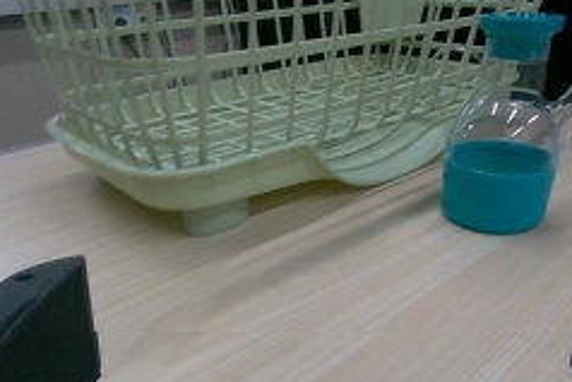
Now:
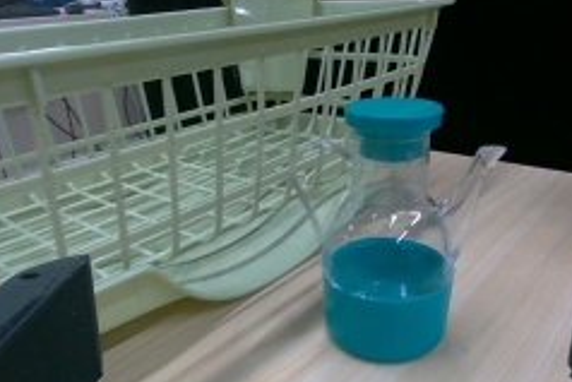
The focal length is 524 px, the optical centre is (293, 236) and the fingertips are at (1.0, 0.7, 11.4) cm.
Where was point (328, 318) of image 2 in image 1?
[443, 198]
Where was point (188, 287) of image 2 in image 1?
[331, 167]
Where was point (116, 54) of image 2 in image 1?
out of view
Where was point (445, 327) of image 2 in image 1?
[545, 212]
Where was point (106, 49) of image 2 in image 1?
out of view
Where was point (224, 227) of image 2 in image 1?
[358, 130]
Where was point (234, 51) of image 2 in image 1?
out of view
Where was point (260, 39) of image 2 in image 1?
out of view
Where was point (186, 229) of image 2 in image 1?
[334, 119]
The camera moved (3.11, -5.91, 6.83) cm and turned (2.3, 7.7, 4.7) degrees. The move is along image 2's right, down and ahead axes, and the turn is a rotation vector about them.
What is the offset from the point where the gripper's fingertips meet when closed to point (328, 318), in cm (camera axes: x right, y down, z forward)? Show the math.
Match in image 1: (443, 198)
Lens distortion: small
Corrected for the turn = (443, 198) rotated by (-2.3, -7.7, -4.7) degrees = (366, 211)
Parallax in y = 211 - 318 = -107 px
Pixels from centre = 211 - 236 = -25 px
Depth = (focal length * move down - pixels from centre * move ahead) / parallax = (524 * (-5.91) - (-25) * 6.83) / (-107) = (-3096.84 - (-170.75)) / (-107) = -2926.09 / (-107) = 27.3 cm
Right of the camera = (x - centre x) * depth / focal length = (328 - 293) * 27.3 / 524 = 1.8 cm
Down from the camera = (y - centre y) * depth / focal length = (318 - 236) * 27.3 / 524 = 4.3 cm
Offset = (right, down, depth) - fingertips = (1.8, 4.3, 27.3) - (1.0, 0.7, 11.4) = (0.8, 3.6, 15.9) cm
If I closed now, would that point be between the fingertips? no
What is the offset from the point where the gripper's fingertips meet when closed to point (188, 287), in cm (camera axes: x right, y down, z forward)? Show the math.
Match in image 1: (331, 167)
Lens distortion: small
Corrected for the turn = (331, 167) rotated by (-2.3, -7.7, -4.7) degrees = (256, 188)
Parallax in y = 188 - 287 = -99 px
Pixels from centre = 188 - 236 = -48 px
Depth = (focal length * move down - pixels from centre * move ahead) / parallax = (524 * (-5.91) - (-48) * 6.83) / (-99) = (-3096.84 - (-327.84)) / (-99) = -2769 / (-99) = 28.0 cm
Right of the camera = (x - centre x) * depth / focal length = (188 - 293) * 28.0 / 524 = -5.6 cm
Down from the camera = (y - centre y) * depth / focal length = (287 - 236) * 28.0 / 524 = 2.7 cm
Offset = (right, down, depth) - fingertips = (-5.6, 2.7, 28.0) - (1.0, 0.7, 11.4) = (-6.6, 2.0, 16.6) cm
If I closed now, would that point be between the fingertips? no
